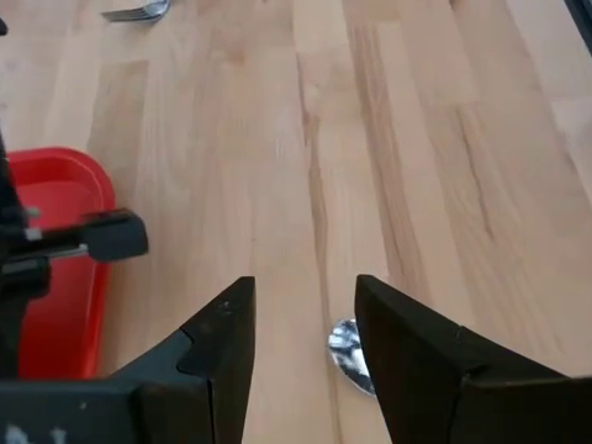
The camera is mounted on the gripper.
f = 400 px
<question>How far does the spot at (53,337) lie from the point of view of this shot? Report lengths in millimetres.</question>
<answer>263 mm.</answer>
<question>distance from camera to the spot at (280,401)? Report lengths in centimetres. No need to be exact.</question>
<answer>Roughly 24 cm.</answer>
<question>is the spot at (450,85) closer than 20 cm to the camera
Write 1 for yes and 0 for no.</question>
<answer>0</answer>
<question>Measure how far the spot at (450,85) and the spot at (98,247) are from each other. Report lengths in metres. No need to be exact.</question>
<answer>About 0.28 m, straight-line.</answer>
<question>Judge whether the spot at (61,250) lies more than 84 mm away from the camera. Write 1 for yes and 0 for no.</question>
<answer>1</answer>
